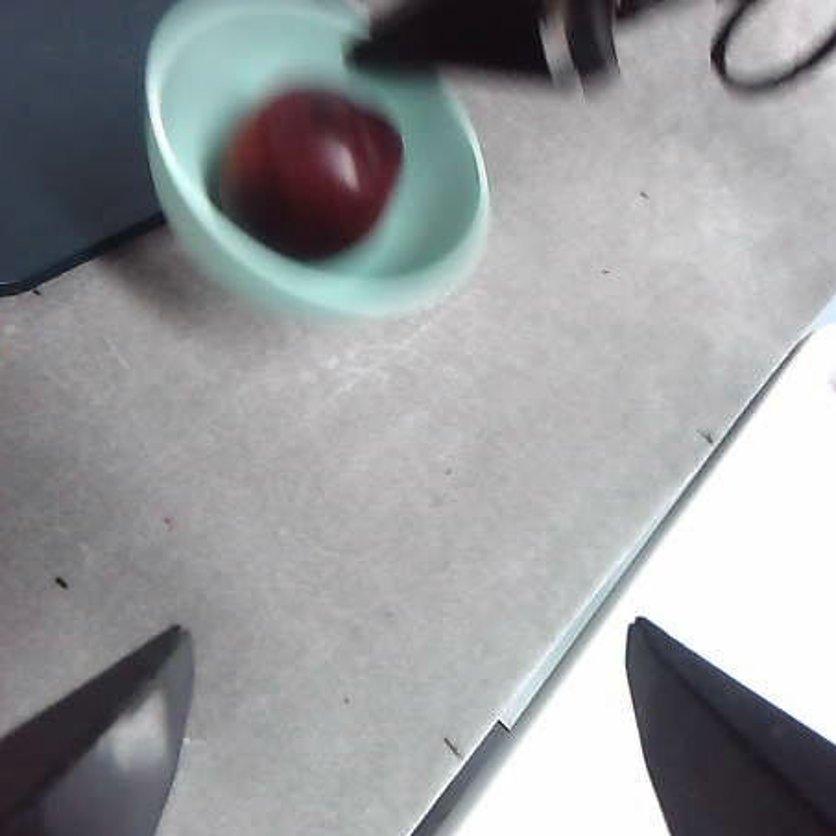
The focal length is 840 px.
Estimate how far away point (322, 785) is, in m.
0.306
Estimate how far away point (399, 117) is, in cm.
36.7
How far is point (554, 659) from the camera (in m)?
0.365
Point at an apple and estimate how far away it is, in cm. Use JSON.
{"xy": [314, 161], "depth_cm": 31.1}
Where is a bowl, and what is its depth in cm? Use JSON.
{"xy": [224, 56], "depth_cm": 33.9}
